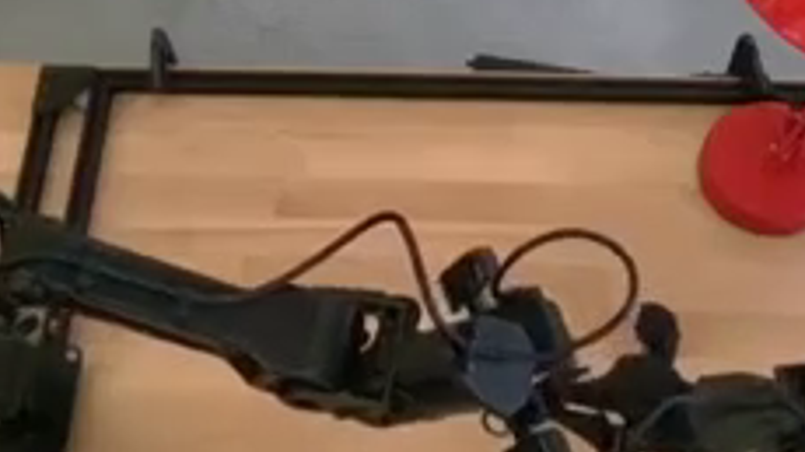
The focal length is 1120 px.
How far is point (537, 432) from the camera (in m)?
0.799
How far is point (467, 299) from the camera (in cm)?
84.5
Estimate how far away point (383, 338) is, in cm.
72.6
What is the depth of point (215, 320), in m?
0.701
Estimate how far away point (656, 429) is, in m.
0.833
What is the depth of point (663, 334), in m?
0.923
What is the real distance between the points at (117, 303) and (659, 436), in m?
0.401
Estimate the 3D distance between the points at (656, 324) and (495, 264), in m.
0.164
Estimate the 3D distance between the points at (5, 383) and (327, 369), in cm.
35.1
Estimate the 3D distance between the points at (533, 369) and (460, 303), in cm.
10.5
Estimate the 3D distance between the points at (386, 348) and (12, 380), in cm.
37.3
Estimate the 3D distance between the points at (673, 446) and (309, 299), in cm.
33.1
